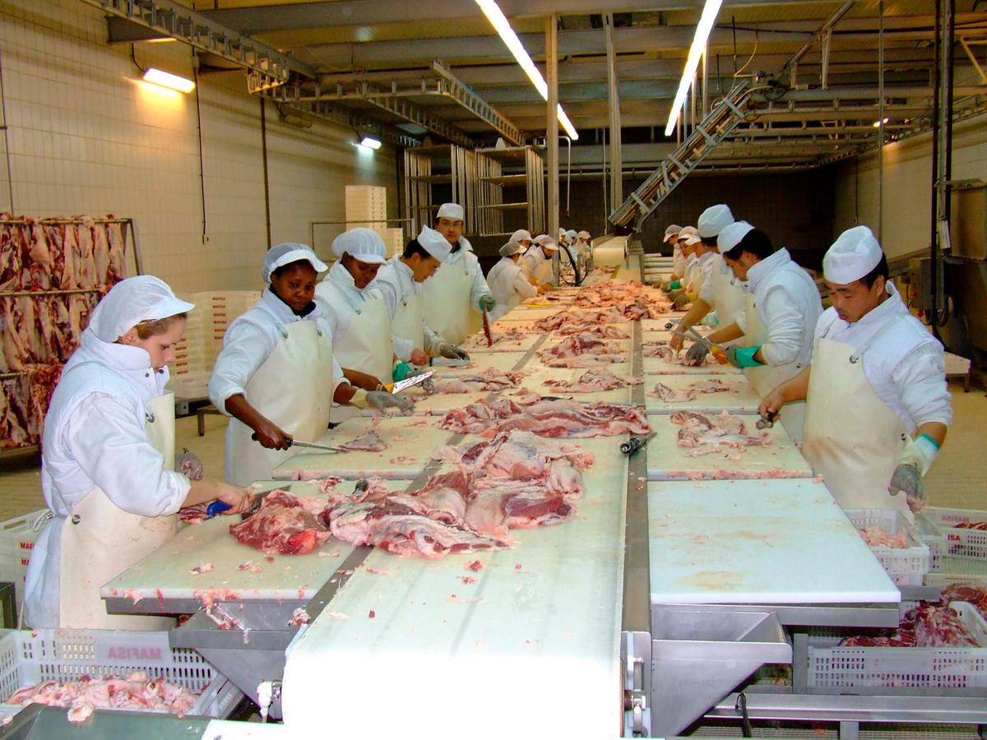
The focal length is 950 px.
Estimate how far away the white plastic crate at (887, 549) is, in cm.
282.8
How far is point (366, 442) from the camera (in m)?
3.785
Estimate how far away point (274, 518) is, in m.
2.637
